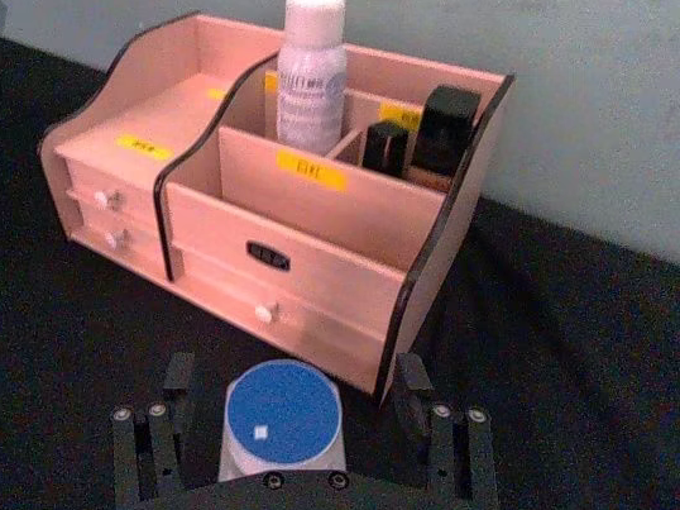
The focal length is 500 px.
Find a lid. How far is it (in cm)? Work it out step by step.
Position in the image: (316, 8)
Endpoints: (286, 17), (343, 17)
Span in pixels = 343 - 286 = 57 px
True span ≈ 3.3 cm
Distance = focal length × true span / span in pixels = 500 × 3.3 / 57 = 28.9 cm
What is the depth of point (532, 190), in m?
0.44
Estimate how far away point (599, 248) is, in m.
0.39
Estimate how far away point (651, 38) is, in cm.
33.9
